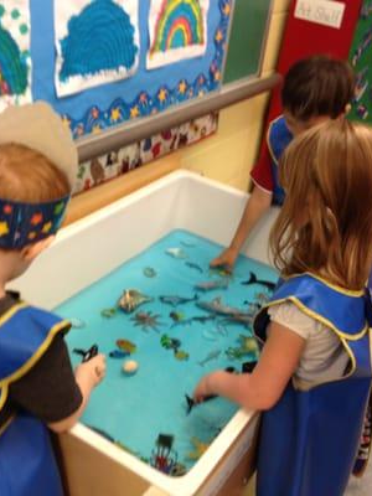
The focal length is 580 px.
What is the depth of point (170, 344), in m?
1.32
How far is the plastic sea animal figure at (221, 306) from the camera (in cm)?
143.7
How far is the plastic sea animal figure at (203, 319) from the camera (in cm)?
141.4
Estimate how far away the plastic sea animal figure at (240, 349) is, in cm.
133.6
